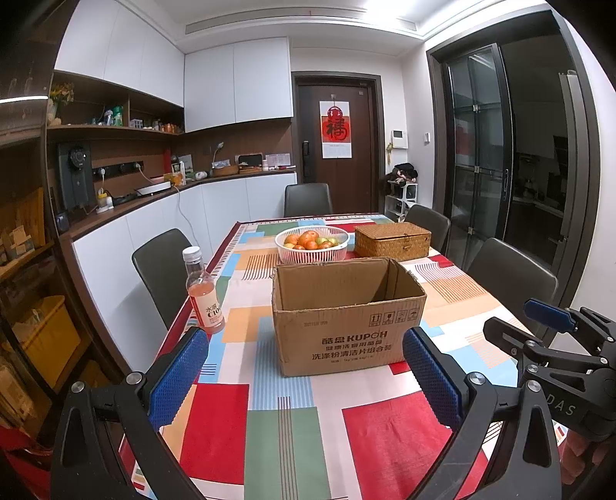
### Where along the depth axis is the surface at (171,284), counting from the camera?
856 millimetres.

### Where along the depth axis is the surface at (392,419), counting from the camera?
282 millimetres.

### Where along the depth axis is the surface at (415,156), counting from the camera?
2096 millimetres.

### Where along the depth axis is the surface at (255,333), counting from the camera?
490 millimetres.

